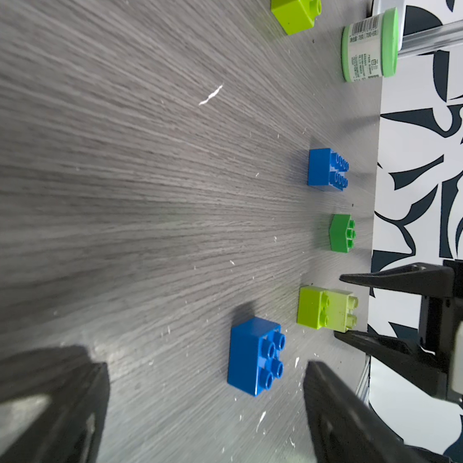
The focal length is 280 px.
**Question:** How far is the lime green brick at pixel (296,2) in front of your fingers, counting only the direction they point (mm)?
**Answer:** 153 mm

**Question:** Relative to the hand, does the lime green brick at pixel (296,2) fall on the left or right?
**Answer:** Right

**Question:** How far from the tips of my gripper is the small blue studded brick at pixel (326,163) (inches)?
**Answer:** 8.5 in

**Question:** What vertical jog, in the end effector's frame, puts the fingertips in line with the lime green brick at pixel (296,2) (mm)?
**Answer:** 122 mm up

